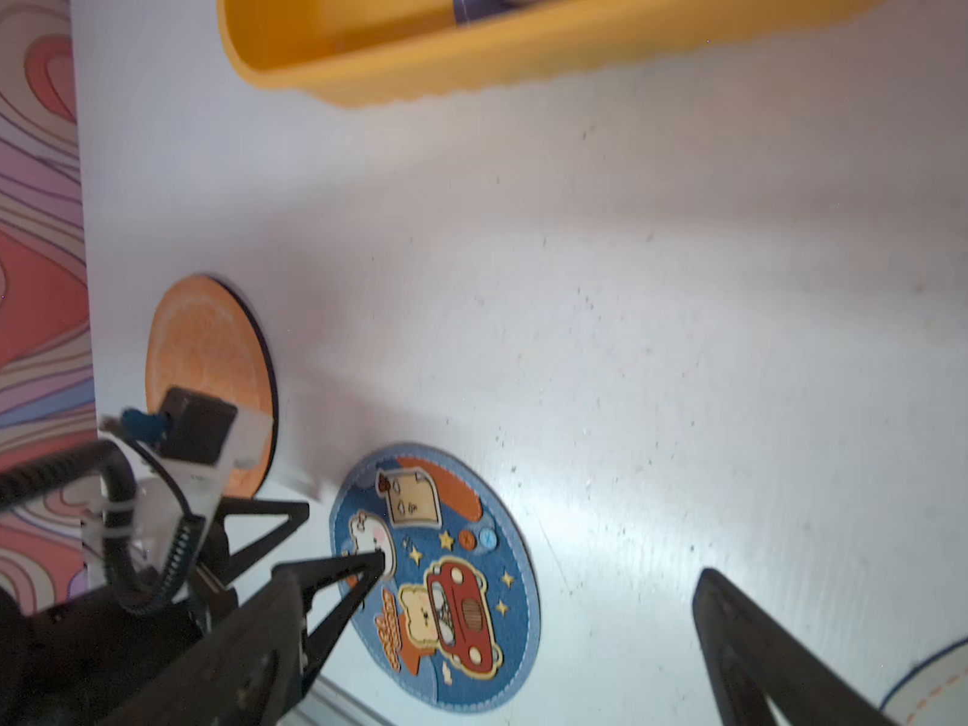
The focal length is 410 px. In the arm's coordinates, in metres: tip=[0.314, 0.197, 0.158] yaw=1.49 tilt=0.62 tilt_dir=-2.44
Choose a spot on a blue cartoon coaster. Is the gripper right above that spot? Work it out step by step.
Blue cartoon coaster: at (444, 624)
Spot straight below the gripper: (625, 452)
Offset right in the image: about -0.122 m
Offset up in the image: about -0.129 m
Image right, in the arm's axes = (cos(yaw), sin(yaw)) = (cos(1.49), sin(1.49)) = (0.081, 0.997)
Image up, in the arm's axes = (-sin(yaw), cos(yaw)) = (-0.997, 0.081)
Move = offset right * image right + offset up * image up = -0.122 * (0.081, 0.997) + (-0.129) * (-0.997, 0.081) = (0.119, -0.132) m
New position = tip + move = (0.314, 0.197) + (0.119, -0.132) = (0.433, 0.065) m
Distance to move = sqrt(0.119^2 + (-0.132)^2) = 0.178 m
Lined up (within 0.02 m)? 0.178 >= 0.02, so no
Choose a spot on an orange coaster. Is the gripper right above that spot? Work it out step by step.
Orange coaster: at (207, 343)
Spot straight below the gripper: (625, 452)
Offset right in the image: about -0.390 m
Offset up in the image: about 0.053 m
Image right, in the arm's axes = (cos(yaw), sin(yaw)) = (cos(1.49), sin(1.49)) = (0.081, 0.997)
Image up, in the arm's axes = (-sin(yaw), cos(yaw)) = (-0.997, 0.081)
Move = offset right * image right + offset up * image up = -0.390 * (0.081, 0.997) + 0.053 * (-0.997, 0.081) = (-0.084, -0.385) m
New position = tip + move = (0.314, 0.197) + (-0.084, -0.385) = (0.230, -0.188) m
Distance to move = sqrt((-0.084)^2 + (-0.385)^2) = 0.394 m
Lined up (within 0.02 m)? 0.394 >= 0.02, so no
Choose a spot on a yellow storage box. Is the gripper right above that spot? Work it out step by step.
Yellow storage box: at (408, 46)
Spot straight below the gripper: (625, 452)
Offset right in the image: about -0.080 m
Offset up in the image: about 0.175 m
Image right, in the arm's axes = (cos(yaw), sin(yaw)) = (cos(1.49), sin(1.49)) = (0.081, 0.997)
Image up, in the arm's axes = (-sin(yaw), cos(yaw)) = (-0.997, 0.081)
Move = offset right * image right + offset up * image up = -0.080 * (0.081, 0.997) + 0.175 * (-0.997, 0.081) = (-0.181, -0.066) m
New position = tip + move = (0.314, 0.197) + (-0.181, -0.066) = (0.133, 0.131) m
Distance to move = sqrt((-0.181)^2 + (-0.066)^2) = 0.193 m
Lined up (within 0.02 m)? 0.193 >= 0.02, so no
